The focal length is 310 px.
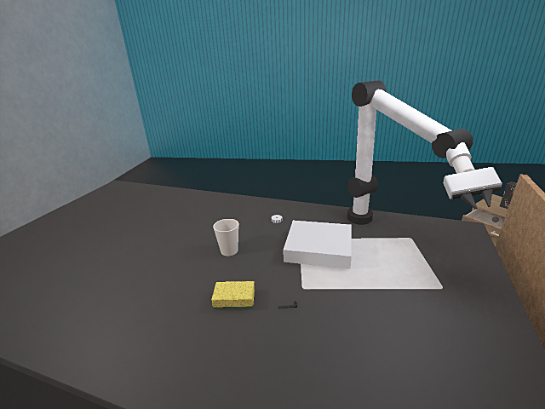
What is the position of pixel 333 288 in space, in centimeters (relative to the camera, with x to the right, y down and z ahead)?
(17.7, 24.4, 89.8)

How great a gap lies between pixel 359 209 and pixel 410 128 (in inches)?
14.04

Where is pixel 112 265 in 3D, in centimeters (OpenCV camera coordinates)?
(-54.1, 20.6, 104.5)

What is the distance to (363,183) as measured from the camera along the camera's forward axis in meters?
1.140

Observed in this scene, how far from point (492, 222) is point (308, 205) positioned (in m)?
1.578

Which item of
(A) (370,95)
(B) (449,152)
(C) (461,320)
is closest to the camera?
(C) (461,320)

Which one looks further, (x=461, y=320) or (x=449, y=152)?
(x=449, y=152)

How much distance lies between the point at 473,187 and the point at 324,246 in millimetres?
446

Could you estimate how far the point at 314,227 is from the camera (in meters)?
1.104

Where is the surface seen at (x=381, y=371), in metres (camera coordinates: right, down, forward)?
(0.236, 0.361, 0.667)

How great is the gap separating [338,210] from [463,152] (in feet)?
1.780

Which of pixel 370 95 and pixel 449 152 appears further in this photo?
pixel 370 95

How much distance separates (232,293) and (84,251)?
642mm

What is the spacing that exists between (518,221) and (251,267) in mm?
916

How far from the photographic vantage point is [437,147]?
937 mm

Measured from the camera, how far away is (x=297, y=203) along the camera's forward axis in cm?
139.7

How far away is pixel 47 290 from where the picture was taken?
94.5 cm

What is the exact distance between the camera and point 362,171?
1133 mm

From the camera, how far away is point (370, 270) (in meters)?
0.961

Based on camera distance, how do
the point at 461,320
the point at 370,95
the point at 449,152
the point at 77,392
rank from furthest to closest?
1. the point at 370,95
2. the point at 449,152
3. the point at 461,320
4. the point at 77,392

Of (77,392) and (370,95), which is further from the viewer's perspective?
(370,95)

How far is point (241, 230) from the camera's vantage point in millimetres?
1209

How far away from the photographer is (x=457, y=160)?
87.7cm
